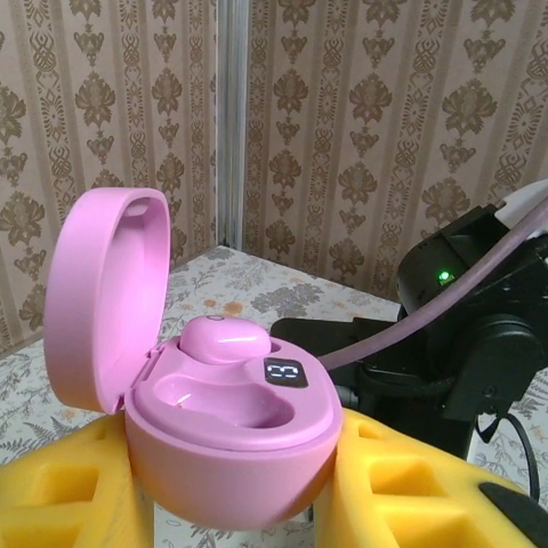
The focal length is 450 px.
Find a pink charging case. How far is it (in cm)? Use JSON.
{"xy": [233, 410], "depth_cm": 8.3}
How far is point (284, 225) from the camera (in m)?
0.871
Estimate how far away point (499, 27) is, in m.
0.556
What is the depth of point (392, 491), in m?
0.070
